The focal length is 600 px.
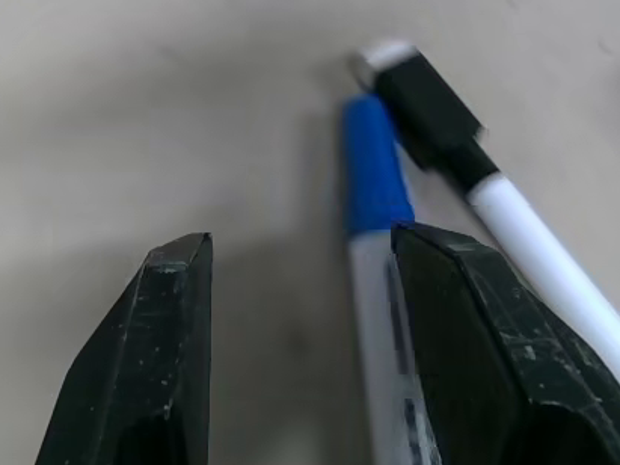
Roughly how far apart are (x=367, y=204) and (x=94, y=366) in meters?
0.065

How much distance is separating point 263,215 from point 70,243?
0.133ft

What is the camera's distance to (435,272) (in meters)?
0.092

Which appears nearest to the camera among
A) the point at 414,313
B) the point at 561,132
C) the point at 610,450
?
the point at 610,450

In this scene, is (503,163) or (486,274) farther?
(503,163)

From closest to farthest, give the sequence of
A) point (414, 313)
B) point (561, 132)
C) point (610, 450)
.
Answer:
point (610, 450)
point (414, 313)
point (561, 132)

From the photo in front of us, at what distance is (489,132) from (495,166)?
1.4cm

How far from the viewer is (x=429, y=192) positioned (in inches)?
5.06

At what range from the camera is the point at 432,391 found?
91 millimetres

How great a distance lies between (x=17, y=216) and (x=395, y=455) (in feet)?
0.288

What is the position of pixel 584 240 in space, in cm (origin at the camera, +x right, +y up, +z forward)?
(5.5, -0.1, 12.7)

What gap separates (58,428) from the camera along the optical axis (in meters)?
0.062

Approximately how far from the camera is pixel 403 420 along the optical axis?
0.330ft

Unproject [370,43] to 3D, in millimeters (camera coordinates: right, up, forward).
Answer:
(14, 46, 142)

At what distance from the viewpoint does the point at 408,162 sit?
131mm

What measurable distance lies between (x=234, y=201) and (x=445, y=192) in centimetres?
4.4

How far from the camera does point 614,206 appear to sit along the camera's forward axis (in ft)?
0.422

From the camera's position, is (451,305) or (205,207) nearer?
(451,305)

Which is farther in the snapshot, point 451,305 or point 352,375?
point 352,375

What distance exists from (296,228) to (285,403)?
35mm

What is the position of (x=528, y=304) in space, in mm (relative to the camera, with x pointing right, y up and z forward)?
(27, -9, 77)

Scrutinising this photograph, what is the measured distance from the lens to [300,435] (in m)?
0.110

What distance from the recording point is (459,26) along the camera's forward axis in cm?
14.4
